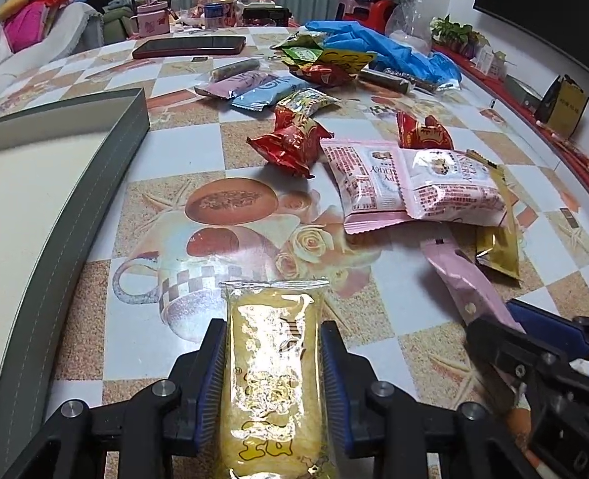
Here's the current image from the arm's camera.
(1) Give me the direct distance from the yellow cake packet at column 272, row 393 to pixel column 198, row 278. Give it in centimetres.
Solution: Approximately 6.7 cm
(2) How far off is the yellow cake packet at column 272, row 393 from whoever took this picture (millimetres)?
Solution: Approximately 96 mm
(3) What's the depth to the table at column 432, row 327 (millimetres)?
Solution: Approximately 135 mm
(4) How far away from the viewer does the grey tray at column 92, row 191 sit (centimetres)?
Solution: Approximately 13.7 cm
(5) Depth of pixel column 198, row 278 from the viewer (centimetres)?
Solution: Approximately 13.9 cm
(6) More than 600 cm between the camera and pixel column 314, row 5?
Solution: No
